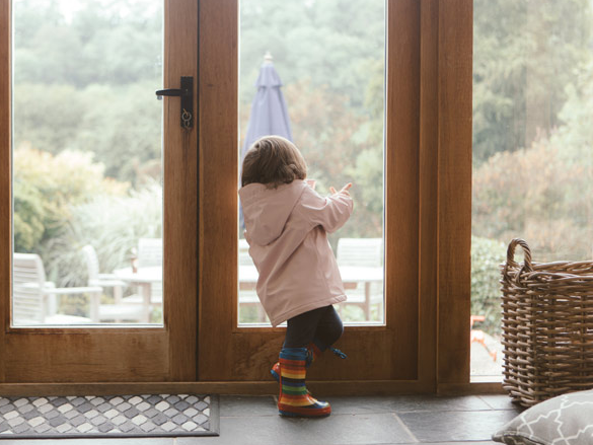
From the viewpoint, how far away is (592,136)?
8.47ft

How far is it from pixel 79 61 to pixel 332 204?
109 centimetres

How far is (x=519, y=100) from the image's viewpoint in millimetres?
2536

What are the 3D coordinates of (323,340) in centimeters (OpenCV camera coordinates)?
(10, 43, 235)

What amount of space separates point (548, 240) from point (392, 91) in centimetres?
86

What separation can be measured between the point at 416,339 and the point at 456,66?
105 centimetres

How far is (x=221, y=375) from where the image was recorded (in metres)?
2.44

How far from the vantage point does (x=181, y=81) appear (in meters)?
2.39

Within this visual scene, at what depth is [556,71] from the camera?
2544 millimetres

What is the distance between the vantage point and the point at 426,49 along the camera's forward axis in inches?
96.0

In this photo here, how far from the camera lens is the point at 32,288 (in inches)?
95.1

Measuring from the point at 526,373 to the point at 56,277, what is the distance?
174cm

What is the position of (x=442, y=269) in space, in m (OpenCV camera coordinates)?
(0.55, 0.18, 2.44)

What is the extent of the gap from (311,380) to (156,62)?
1347 millimetres

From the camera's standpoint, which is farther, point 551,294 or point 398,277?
point 398,277

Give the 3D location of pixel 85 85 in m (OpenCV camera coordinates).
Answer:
(-0.80, -0.52, 2.39)

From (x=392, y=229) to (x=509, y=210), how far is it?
1.56 feet

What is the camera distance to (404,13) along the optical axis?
96.8 inches

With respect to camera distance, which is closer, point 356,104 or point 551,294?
point 551,294

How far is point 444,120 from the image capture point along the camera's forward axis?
2427 mm
